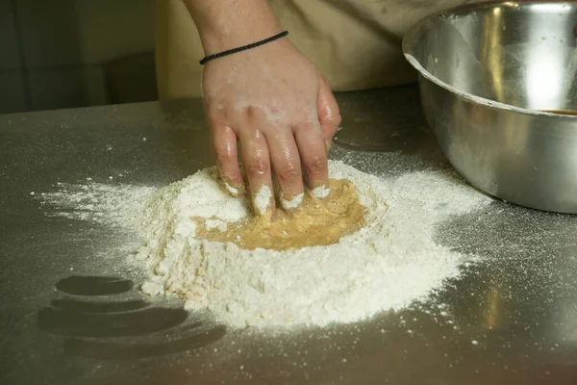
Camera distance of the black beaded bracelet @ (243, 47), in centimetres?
Approximately 85.1 cm.

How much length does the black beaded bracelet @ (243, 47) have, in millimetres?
It's 70 mm long.

